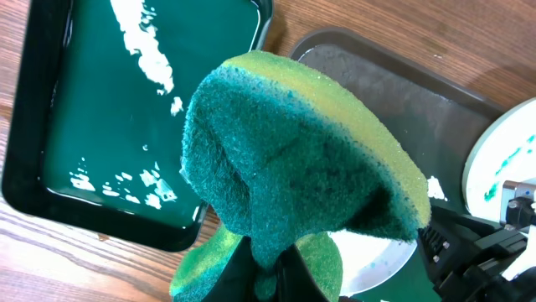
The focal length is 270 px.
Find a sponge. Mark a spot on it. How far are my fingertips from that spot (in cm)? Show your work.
Where the fingertips would meet: pixel (265, 247), depth ≈ 9.5 cm
Sponge: pixel (300, 169), depth ≈ 6.6 cm
Forward = object depth - fingertip depth = 6.6 - 9.5 = -2.9 cm
Right of the fingertips ≈ 0.9 cm
Down from the fingertips ≈ -2.9 cm
Total distance = √(forward² + right² + down²) = √((-2.9)² + 0.9² + (-2.9)²) = 4.2 cm
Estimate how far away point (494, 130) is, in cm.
28.6
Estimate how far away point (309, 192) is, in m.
0.068
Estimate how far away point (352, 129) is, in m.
0.061
